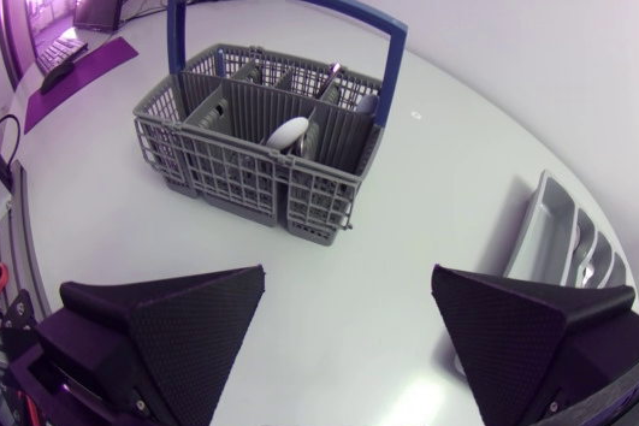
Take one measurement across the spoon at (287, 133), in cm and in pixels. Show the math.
Real size ≈ 3.3 cm
Endpoints: (272, 149), (304, 117)
Size in the image = √((304 − 272)² + (149 − 117)²) = 45 px
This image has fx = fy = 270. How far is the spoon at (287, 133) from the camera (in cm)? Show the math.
Depth = focal length × real size / size in the image = 270 × 3.3 / 45 = 19.8 cm
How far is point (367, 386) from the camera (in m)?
0.210
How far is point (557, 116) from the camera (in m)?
0.500
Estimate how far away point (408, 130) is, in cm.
42.7
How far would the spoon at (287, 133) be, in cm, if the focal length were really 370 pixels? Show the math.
Depth = focal length × real size / size in the image = 370 × 3.3 / 45 = 27.1 cm
